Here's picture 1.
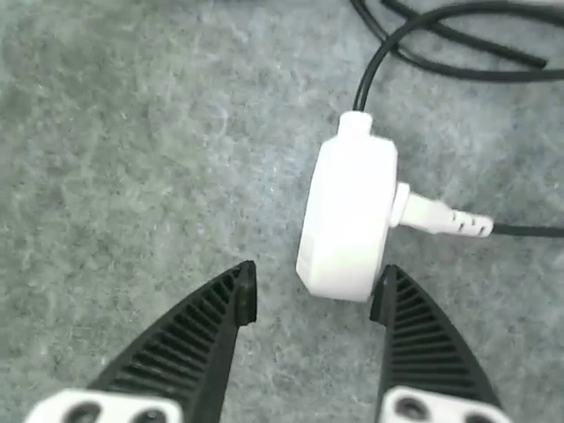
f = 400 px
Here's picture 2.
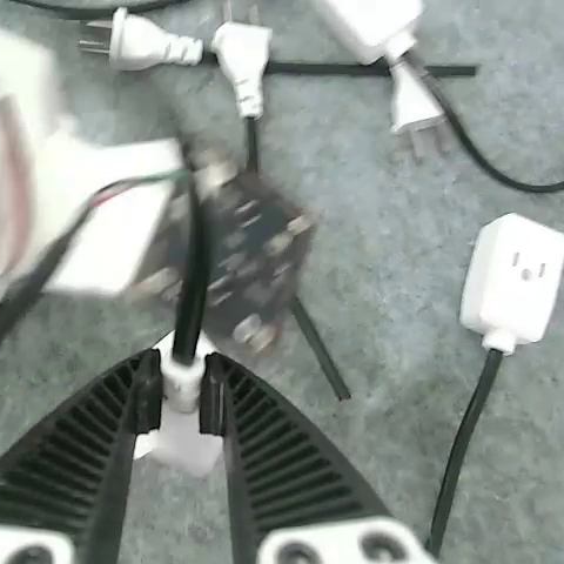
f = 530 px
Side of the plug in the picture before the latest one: right.
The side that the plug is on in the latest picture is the right.
